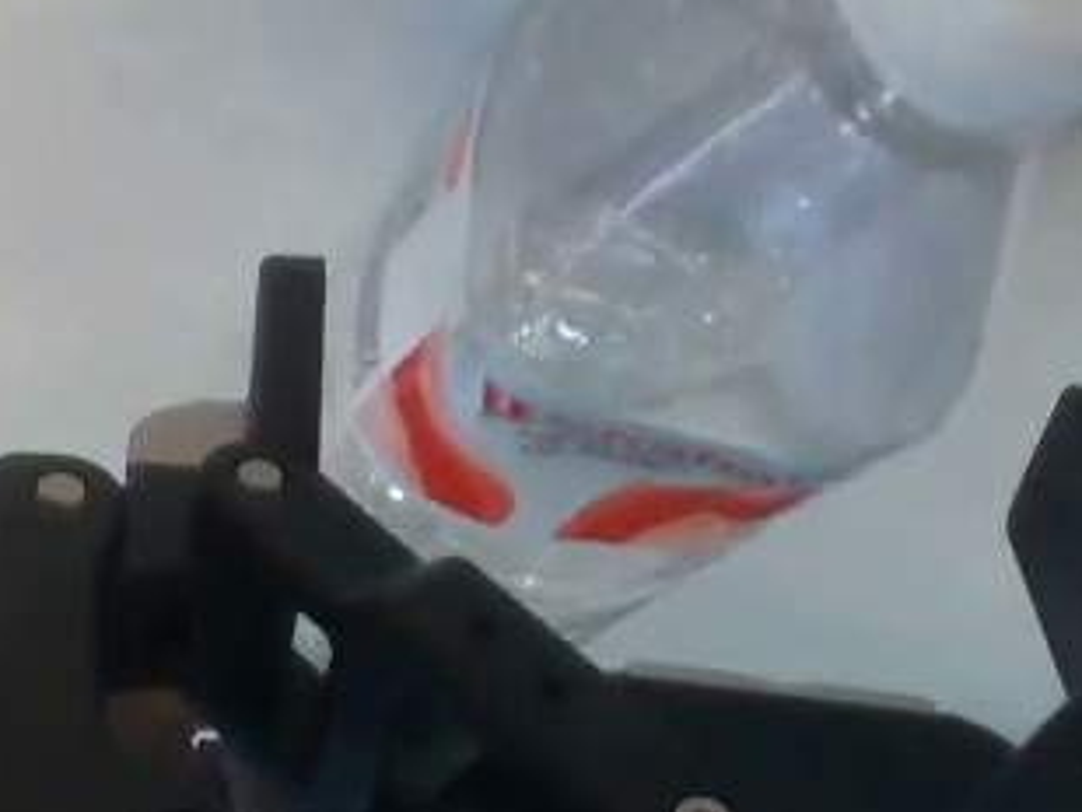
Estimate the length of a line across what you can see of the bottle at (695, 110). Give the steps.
Actual size ~ 6.4 cm
Opposite edges: (530, 0), (984, 303)
Size in the image = sqrt((984 - 530)**2 + (303 - 0)**2) = 546 px
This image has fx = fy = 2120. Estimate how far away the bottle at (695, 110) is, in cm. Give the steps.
Depth = focal length * actual size / size in the image = 2120 * 6.4 / 546 = 24.8 cm
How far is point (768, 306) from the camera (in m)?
0.229
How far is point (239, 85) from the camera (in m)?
0.292
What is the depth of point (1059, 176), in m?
0.302
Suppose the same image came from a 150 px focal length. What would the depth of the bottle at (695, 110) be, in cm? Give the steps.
Depth = focal length * actual size / size in the image = 150 * 6.4 / 546 = 1.8 cm
